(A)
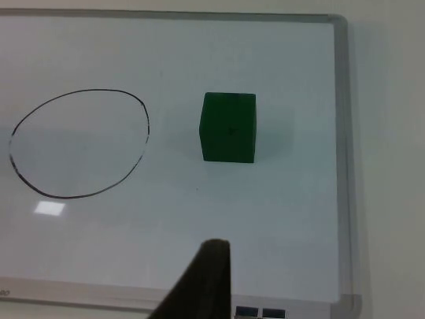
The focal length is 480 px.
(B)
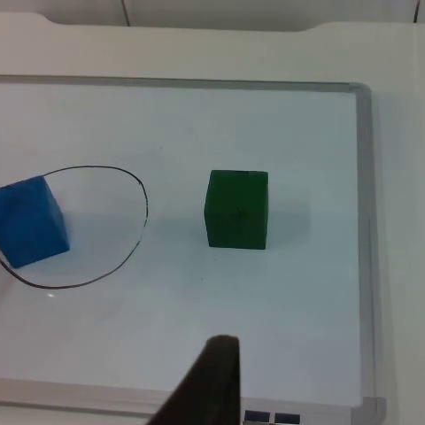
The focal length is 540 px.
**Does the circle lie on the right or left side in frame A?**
left

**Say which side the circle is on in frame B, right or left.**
left

